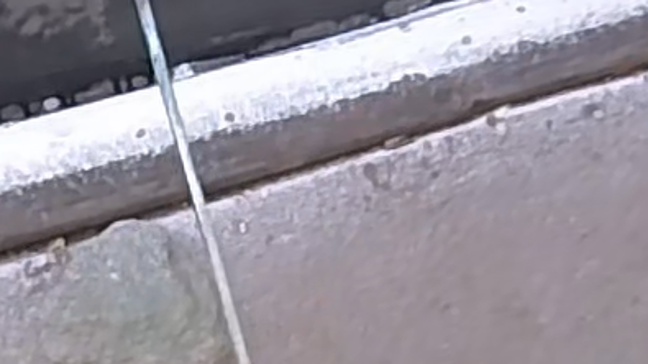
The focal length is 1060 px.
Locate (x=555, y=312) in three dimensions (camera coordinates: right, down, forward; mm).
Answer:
(175, 99, 812)

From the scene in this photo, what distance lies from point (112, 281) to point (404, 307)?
0.726 ft

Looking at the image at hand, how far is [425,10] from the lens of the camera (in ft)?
2.912

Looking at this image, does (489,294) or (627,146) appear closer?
(489,294)

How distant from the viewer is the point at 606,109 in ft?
3.056

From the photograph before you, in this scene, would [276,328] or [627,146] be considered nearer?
[276,328]

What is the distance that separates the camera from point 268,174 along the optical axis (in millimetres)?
813

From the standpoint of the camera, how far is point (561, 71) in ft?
2.921

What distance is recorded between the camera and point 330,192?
85.2 cm

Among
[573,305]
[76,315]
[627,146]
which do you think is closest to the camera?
[76,315]

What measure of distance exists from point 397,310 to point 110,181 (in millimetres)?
235

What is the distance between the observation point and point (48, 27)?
2.394 ft

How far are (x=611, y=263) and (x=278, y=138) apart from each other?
28.1 centimetres

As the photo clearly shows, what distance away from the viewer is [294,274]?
2.649 ft

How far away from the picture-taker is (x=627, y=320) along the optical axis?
0.817 meters

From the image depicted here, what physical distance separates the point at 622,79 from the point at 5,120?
52.3cm

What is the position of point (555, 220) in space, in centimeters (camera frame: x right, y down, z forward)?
(18.3, 3.1, 86.0)

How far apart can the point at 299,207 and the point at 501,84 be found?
0.189 meters

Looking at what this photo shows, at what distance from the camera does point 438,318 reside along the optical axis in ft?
2.628

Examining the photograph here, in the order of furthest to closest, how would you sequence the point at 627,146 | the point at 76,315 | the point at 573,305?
the point at 627,146 > the point at 573,305 > the point at 76,315

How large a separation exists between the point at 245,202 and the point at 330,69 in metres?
0.123

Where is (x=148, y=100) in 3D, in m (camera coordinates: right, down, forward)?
(-0.130, -0.060, 0.787)
